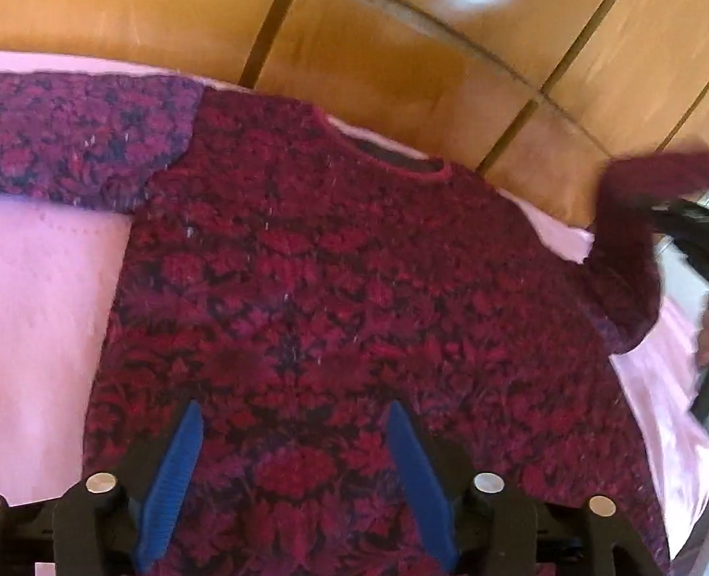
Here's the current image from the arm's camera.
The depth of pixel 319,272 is 20 cm.
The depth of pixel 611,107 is 56 cm.
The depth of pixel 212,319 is 15 cm.
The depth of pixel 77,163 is 17 cm.
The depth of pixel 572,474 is 20 cm.
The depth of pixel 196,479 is 11 cm.
